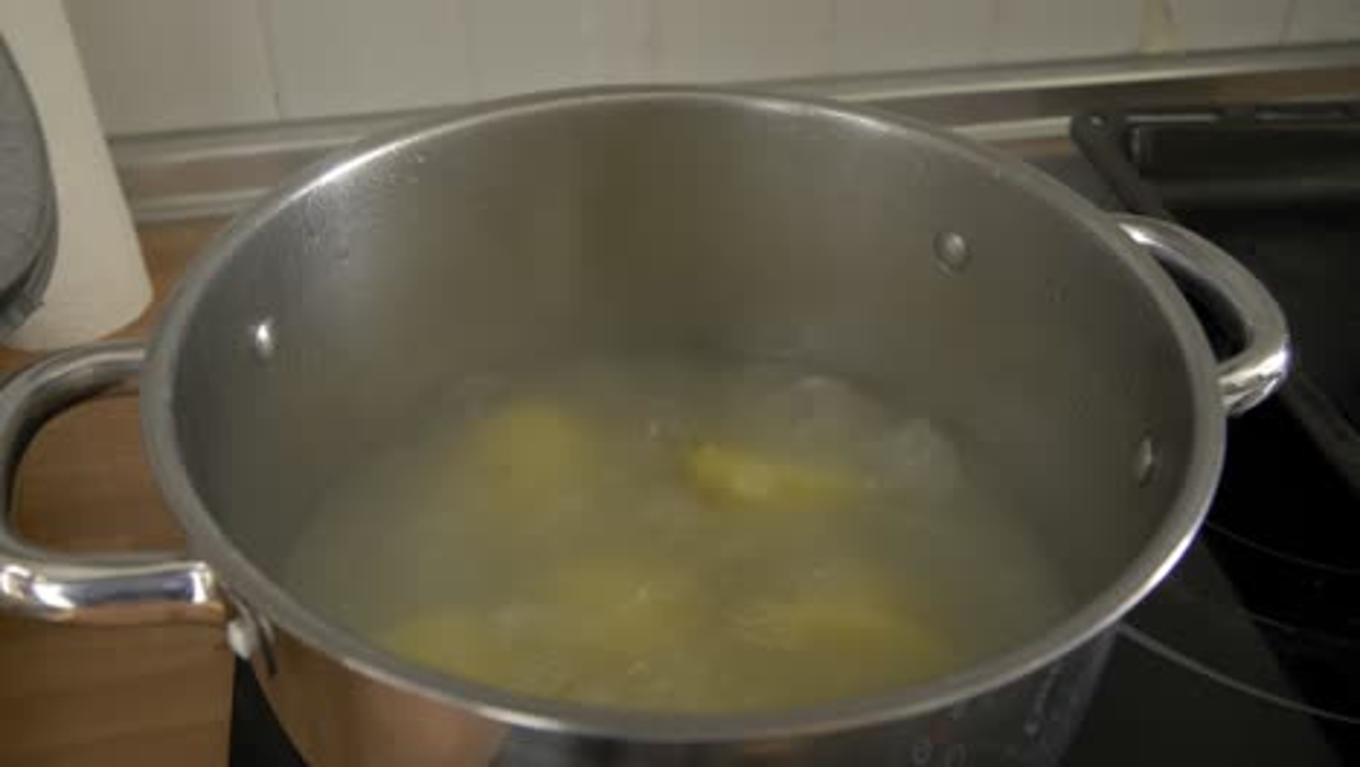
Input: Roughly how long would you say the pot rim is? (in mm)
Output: 223
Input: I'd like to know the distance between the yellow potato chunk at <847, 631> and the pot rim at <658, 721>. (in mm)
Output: 145
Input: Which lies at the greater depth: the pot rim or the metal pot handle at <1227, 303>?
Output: metal pot handle
